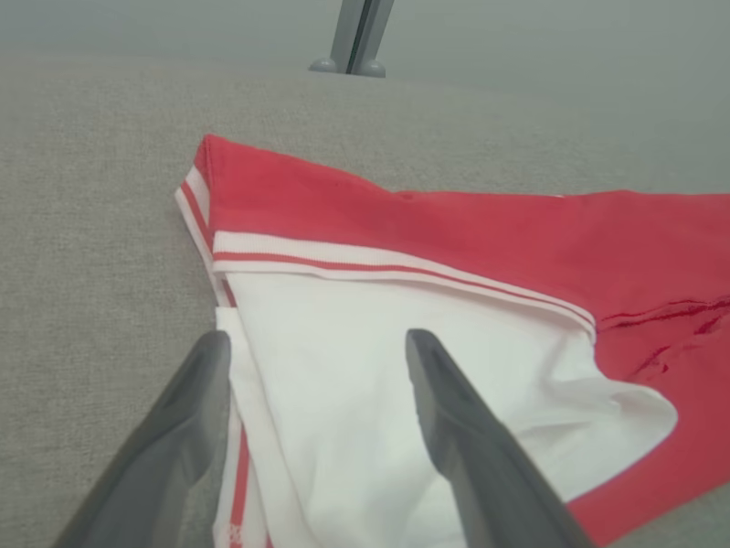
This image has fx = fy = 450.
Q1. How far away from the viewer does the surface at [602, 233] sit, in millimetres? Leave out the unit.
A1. 249

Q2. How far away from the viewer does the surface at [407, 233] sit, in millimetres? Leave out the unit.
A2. 196

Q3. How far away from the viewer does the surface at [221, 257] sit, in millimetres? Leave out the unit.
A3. 166

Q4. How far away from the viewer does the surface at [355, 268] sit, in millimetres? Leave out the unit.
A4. 182

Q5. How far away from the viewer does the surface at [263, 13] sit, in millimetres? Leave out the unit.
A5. 576

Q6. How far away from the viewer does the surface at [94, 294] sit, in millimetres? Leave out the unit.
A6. 162

